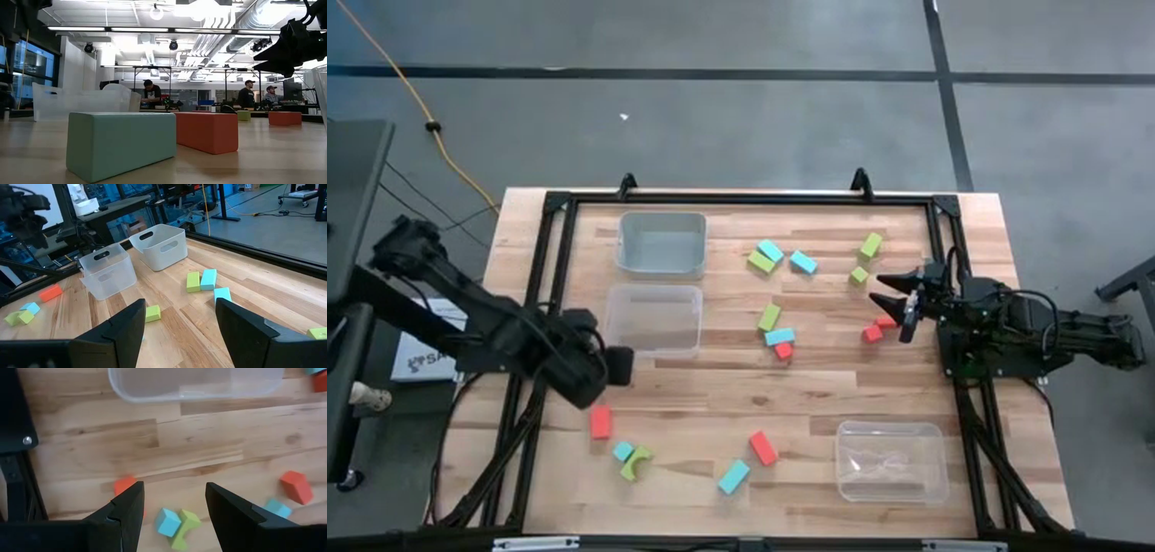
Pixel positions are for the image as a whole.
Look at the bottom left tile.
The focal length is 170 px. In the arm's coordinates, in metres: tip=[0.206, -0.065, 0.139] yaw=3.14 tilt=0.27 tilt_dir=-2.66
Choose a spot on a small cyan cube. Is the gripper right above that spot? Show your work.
Small cyan cube: pixel (168, 522)
Going straight down, the gripper lands at: (147, 451)
Gap right in the image ≈ 0.026 m
Gap up in the image ≈ -0.113 m
Image right, in the arm's axes = (cos(yaw), sin(yaw)) = (cos(3.14), sin(3.14)) = (-1.000, 0.002)
Image up, in the arm's axes = (-sin(yaw), cos(yaw)) = (-0.002, -1.000)
Move = gap right * image right + gap up * image up = 0.026 * (-1.000, 0.002) + (-0.113) * (-0.002, -1.000) = (-0.026, 0.113) m
Goal = tip + move = (0.206, -0.065) + (-0.026, 0.113) = (0.180, 0.048) m
Length of the move = sqrt((-0.026)^2 + 0.113^2) = 0.116 m
Lined up (within 0.02 m)? 0.116 >= 0.02, so no
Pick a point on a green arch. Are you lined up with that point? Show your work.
Green arch: pixel (185, 527)
Going straight down, the gripper lands at: (147, 451)
Gap right in the image ≈ 0.055 m
Gap up in the image ≈ -0.126 m
Image right, in the arm's axes = (cos(yaw), sin(yaw)) = (cos(3.14), sin(3.14)) = (-1.000, 0.002)
Image up, in the arm's axes = (-sin(yaw), cos(yaw)) = (-0.002, -1.000)
Move = gap right * image right + gap up * image up = 0.055 * (-1.000, 0.002) + (-0.126) * (-0.002, -1.000) = (-0.055, 0.126) m
Goal = tip + move = (0.206, -0.065) + (-0.055, 0.126) = (0.151, 0.061) m
Length of the move = sqrt((-0.055)^2 + 0.126^2) = 0.137 m
Lined up (within 0.02 m)? 0.137 >= 0.02, so no
